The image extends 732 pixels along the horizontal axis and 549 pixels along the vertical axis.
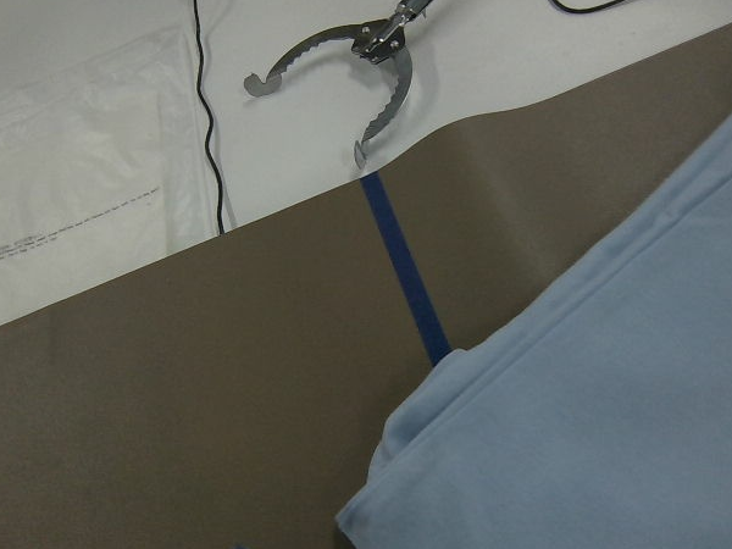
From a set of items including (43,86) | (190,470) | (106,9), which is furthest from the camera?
(106,9)

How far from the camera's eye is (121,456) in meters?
0.26

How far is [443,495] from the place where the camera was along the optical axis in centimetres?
21.9

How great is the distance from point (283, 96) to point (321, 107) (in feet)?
0.14

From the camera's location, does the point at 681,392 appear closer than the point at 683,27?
Yes

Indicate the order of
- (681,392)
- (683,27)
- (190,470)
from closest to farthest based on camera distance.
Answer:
1. (681,392)
2. (190,470)
3. (683,27)

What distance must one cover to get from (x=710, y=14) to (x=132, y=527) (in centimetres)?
52.4

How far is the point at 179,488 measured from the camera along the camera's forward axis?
24.7 centimetres

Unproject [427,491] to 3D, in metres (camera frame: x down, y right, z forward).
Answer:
(0.085, 0.024, 0.221)

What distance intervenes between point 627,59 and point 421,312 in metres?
0.31

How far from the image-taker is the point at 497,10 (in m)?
0.50

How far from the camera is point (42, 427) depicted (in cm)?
27.9

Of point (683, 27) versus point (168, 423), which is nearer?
point (168, 423)

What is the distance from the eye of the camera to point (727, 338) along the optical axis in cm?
22.1

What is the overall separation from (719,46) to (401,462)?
259mm

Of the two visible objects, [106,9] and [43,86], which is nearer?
[43,86]

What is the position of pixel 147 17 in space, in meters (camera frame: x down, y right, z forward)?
(-0.284, -0.242, 0.627)

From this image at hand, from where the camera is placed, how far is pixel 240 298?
28.8 cm

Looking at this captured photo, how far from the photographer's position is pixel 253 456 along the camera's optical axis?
0.25 m

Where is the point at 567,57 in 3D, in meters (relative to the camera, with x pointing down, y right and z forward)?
(-0.172, 0.161, 0.455)

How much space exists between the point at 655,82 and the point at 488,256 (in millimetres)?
128

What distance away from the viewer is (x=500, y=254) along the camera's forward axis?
0.861 ft

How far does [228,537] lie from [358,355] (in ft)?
0.30
